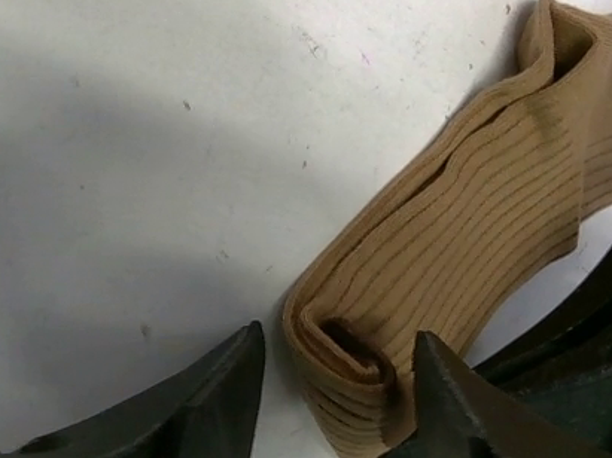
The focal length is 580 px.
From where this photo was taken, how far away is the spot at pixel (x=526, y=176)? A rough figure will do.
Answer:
Estimated at 19 cm.
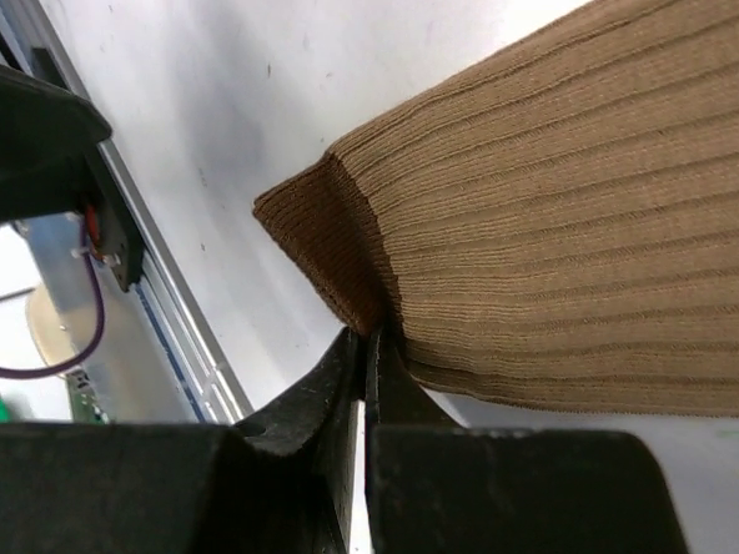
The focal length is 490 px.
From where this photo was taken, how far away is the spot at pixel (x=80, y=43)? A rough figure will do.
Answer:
Estimated at 32 cm.
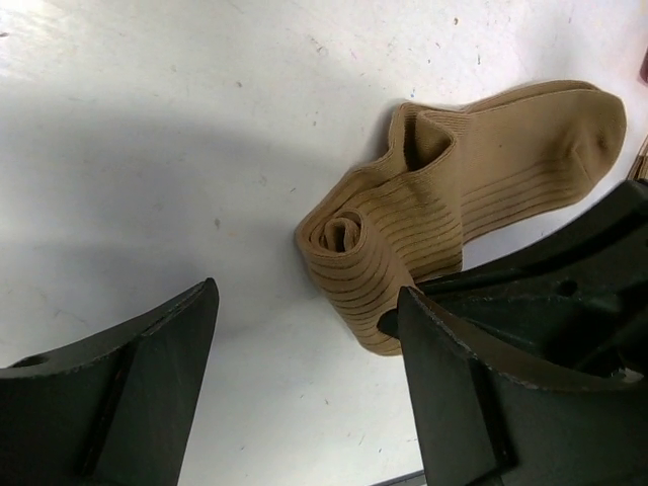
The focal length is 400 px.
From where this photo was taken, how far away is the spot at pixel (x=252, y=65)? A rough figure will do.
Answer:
Estimated at 14 cm.
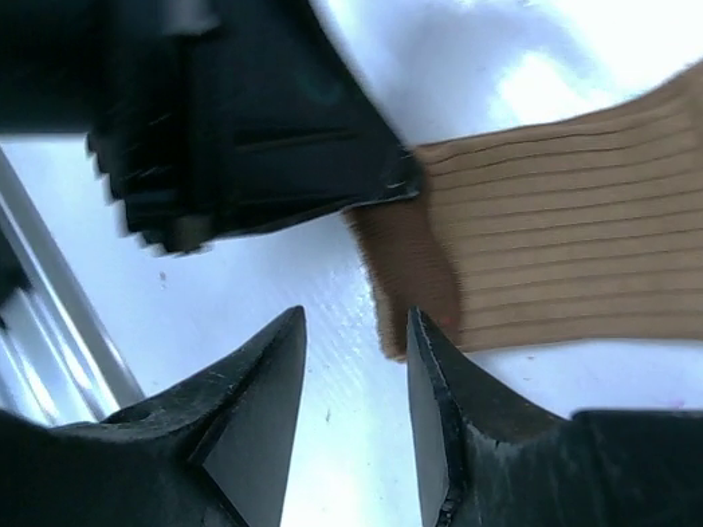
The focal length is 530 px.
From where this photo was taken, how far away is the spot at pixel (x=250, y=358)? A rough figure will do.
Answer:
Estimated at 11 cm.
